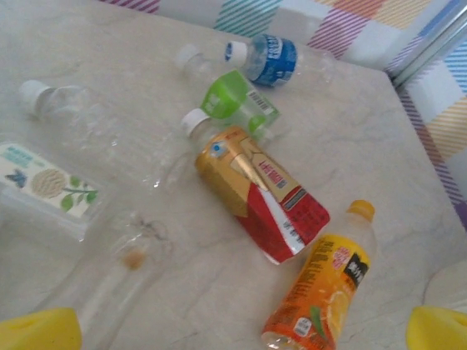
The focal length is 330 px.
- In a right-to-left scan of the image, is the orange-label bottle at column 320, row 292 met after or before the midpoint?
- before
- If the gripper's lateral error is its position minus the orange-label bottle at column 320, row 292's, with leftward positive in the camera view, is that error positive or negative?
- positive
